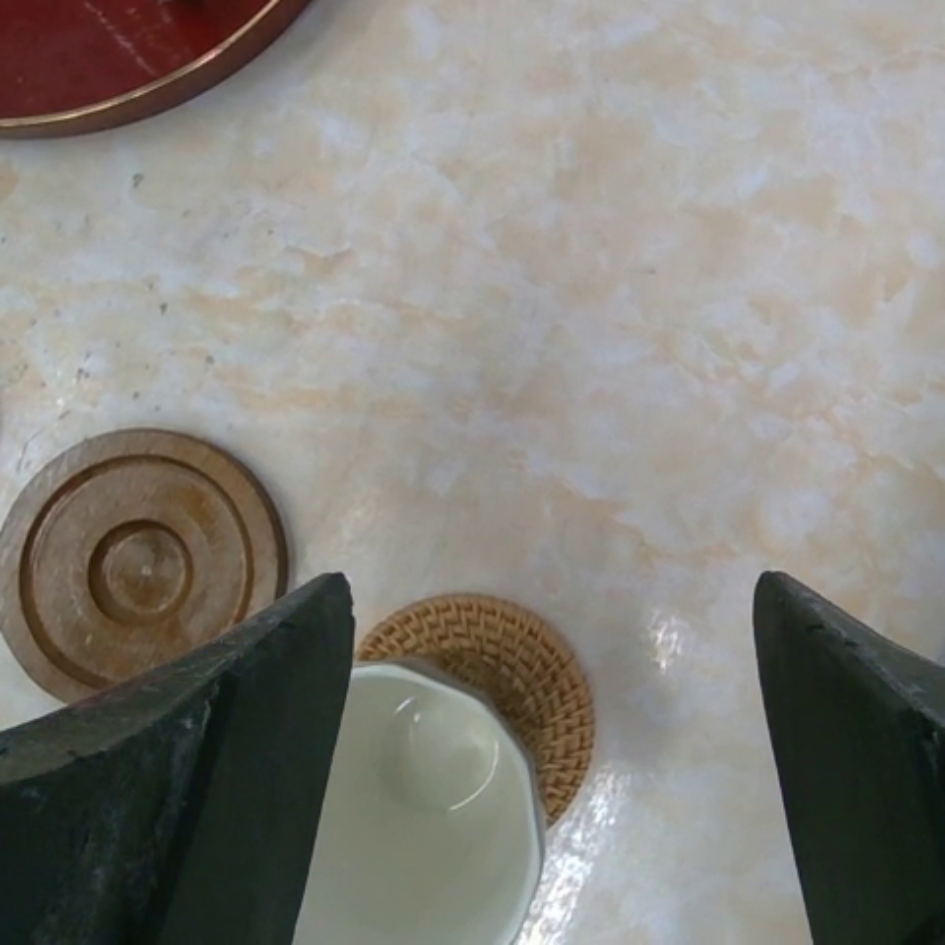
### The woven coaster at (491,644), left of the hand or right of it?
left

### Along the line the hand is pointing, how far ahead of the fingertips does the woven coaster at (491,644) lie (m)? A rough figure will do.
0.08

